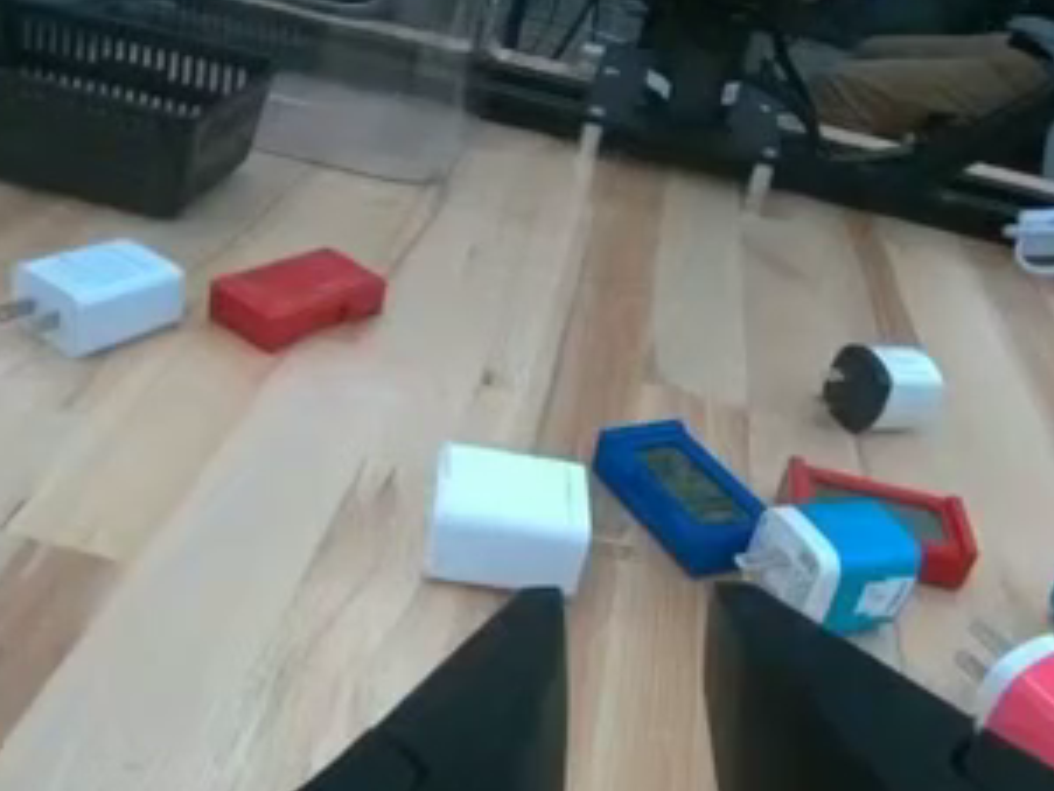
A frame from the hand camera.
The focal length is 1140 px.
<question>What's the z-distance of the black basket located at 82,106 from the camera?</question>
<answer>47.0 centimeters</answer>
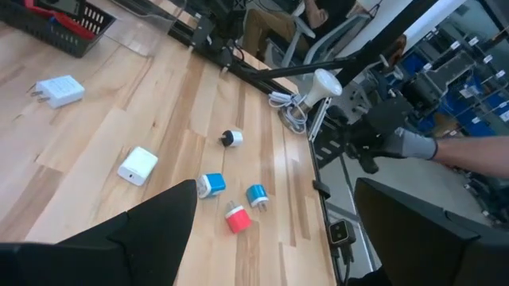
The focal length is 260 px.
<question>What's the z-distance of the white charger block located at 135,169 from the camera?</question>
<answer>36.6 centimeters</answer>
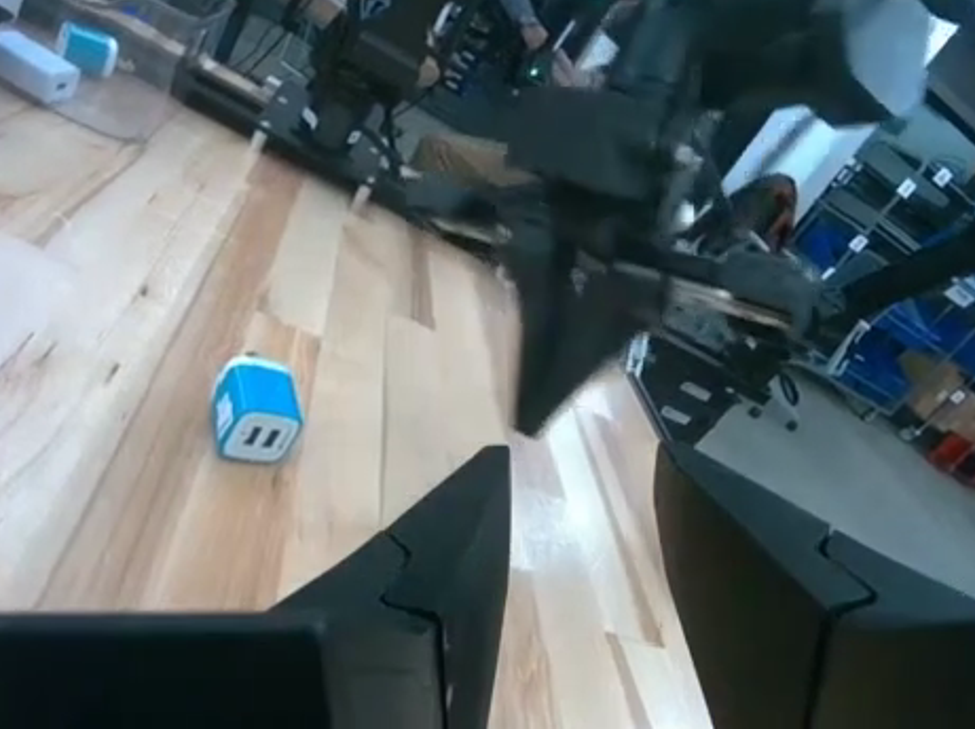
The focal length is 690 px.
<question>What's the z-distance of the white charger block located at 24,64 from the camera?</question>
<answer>46.2 centimeters</answer>
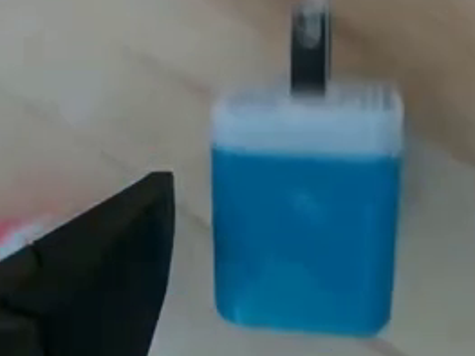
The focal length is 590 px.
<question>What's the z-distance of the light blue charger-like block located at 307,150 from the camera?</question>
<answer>9.6 centimeters</answer>
